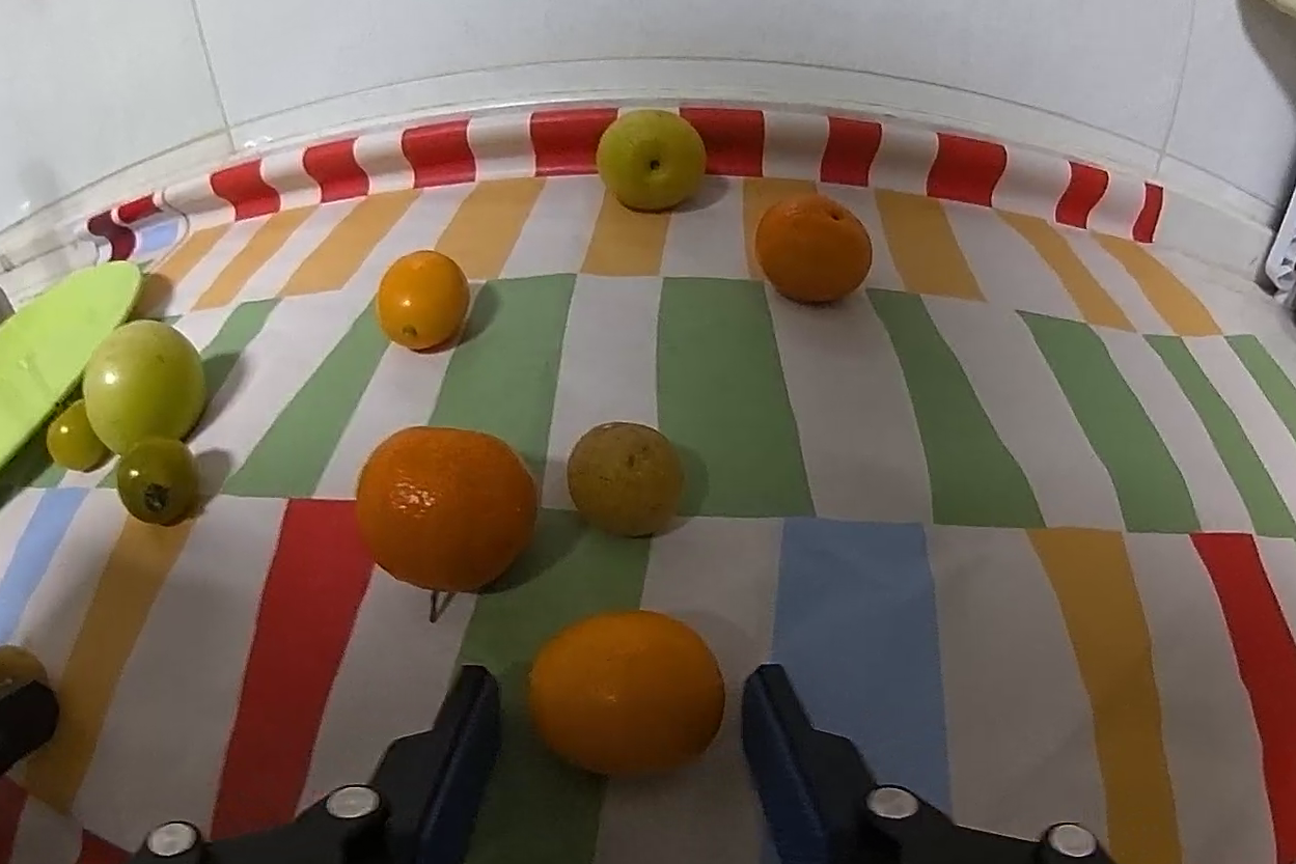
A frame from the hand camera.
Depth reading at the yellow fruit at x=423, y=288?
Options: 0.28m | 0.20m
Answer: 0.20m
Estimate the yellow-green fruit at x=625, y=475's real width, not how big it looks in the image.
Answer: 0.03m.
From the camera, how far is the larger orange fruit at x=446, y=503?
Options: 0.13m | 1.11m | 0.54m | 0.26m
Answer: 0.13m
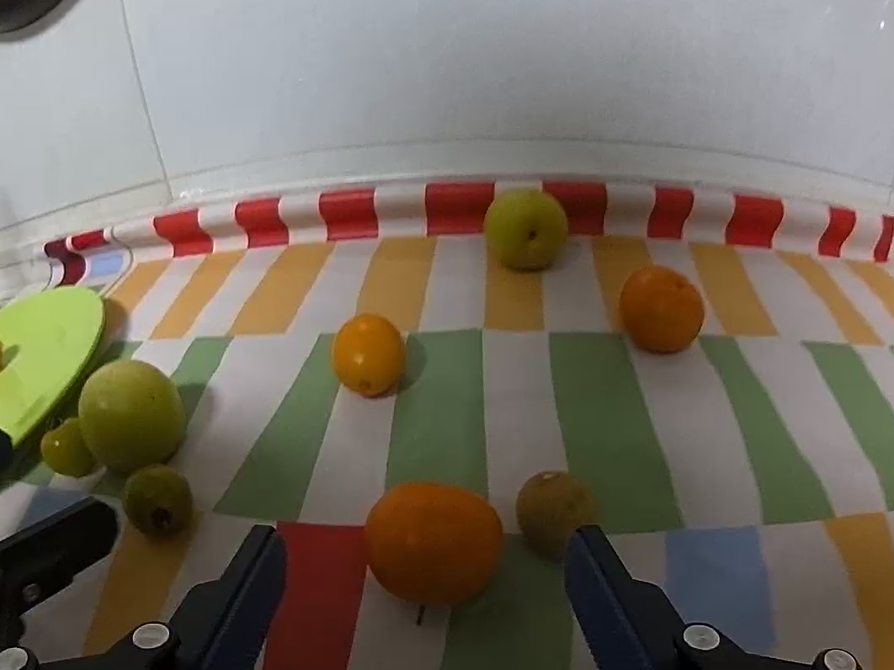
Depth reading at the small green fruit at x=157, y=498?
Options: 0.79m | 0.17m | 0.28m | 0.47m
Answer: 0.17m
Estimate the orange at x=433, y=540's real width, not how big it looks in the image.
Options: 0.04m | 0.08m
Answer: 0.04m
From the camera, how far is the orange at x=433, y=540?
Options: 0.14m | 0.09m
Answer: 0.14m
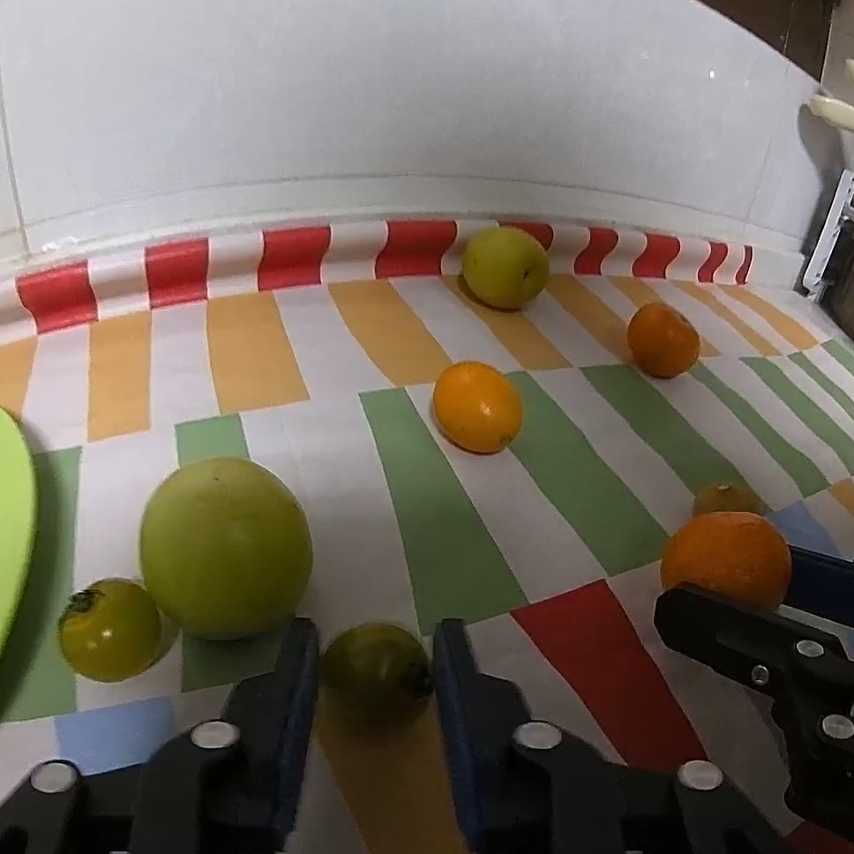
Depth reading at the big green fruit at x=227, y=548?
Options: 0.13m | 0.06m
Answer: 0.13m
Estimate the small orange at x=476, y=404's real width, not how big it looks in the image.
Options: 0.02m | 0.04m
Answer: 0.04m
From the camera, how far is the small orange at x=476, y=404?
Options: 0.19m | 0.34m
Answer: 0.19m
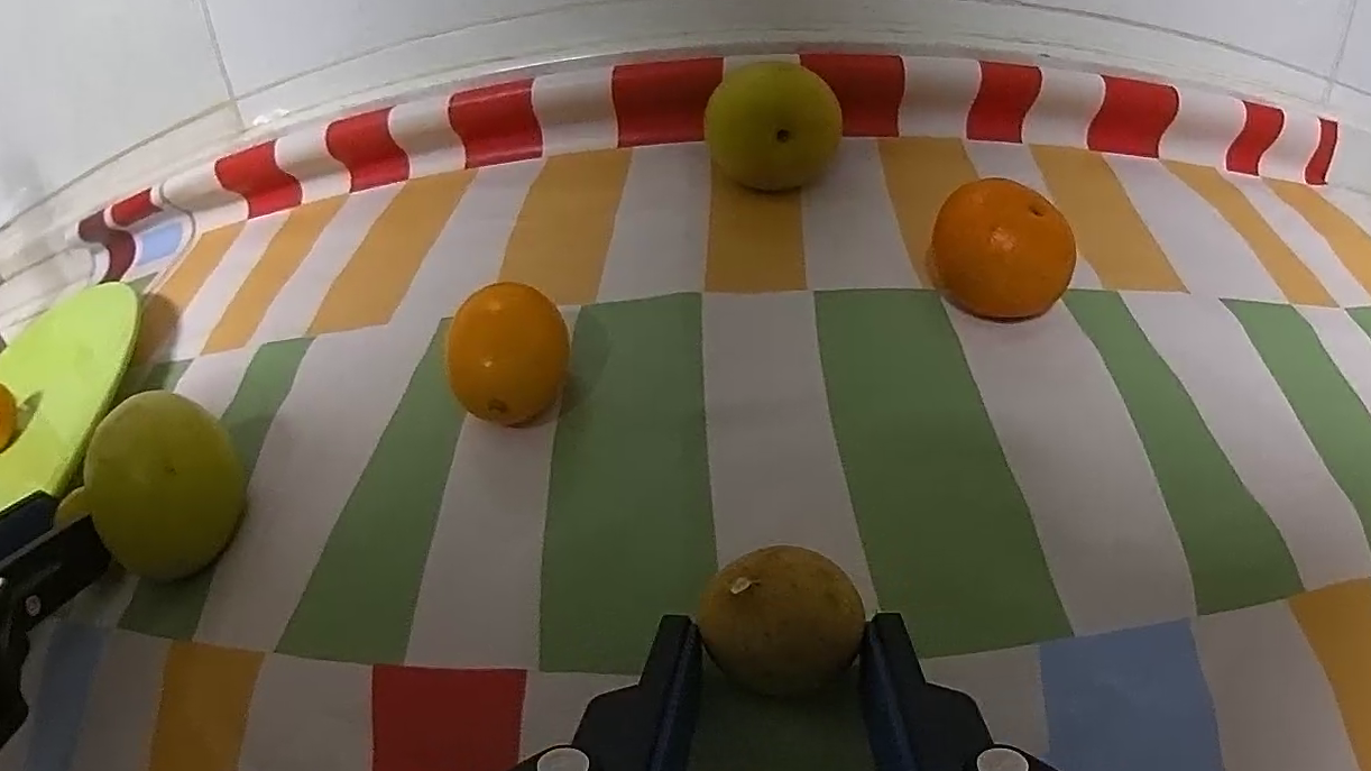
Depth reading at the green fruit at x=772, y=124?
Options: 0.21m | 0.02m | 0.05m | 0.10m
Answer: 0.21m
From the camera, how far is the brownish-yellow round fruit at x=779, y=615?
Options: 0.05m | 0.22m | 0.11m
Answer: 0.11m
